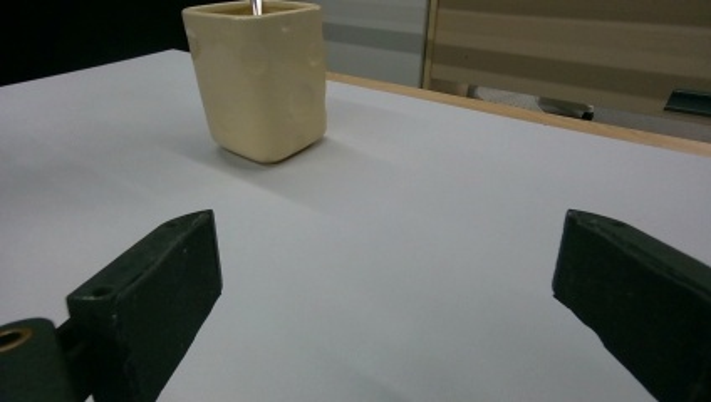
(1) The spot at pixel (322, 191) vs the spot at pixel (337, 128): is the first one nearer the camera?
Solution: yes
(2) In the actual world, the spot at pixel (337, 128) is how far from the spot at pixel (243, 79)? A rough figure will do.
Solution: About 12 cm.
(3) If I'm looking through this camera, how far away is the spot at pixel (404, 61)? A rough figure will do.
Solution: I'd estimate 148 cm.
